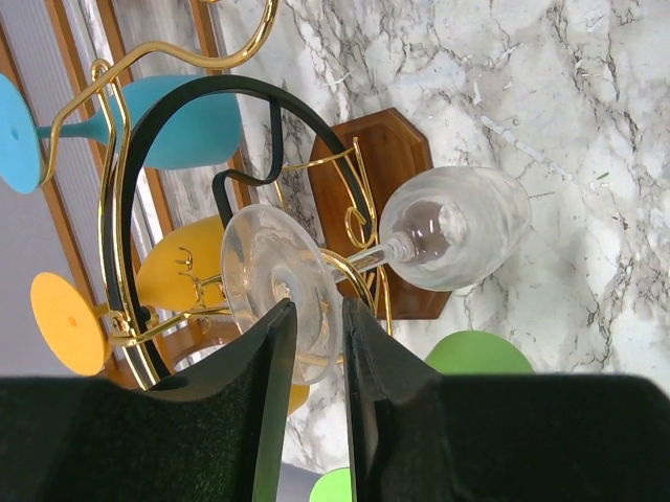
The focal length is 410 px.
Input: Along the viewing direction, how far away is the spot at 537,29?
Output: approximately 0.313 meters
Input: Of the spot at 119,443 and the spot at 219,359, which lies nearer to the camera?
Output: the spot at 119,443
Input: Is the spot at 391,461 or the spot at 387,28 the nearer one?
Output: the spot at 391,461
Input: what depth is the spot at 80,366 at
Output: approximately 0.274 meters
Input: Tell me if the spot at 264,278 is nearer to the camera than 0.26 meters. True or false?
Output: true
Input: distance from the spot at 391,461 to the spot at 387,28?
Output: approximately 0.395 meters
